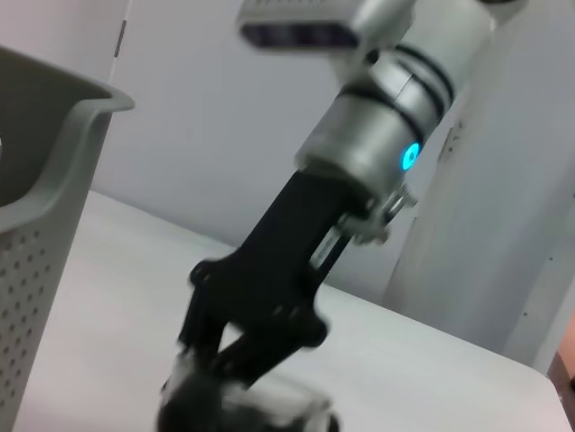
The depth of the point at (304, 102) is 0.81 meters.
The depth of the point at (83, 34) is 0.77 meters.
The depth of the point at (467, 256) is 0.89 meters.
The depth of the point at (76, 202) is 0.29 meters.
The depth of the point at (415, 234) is 0.82 meters.
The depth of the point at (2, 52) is 0.34 meters.
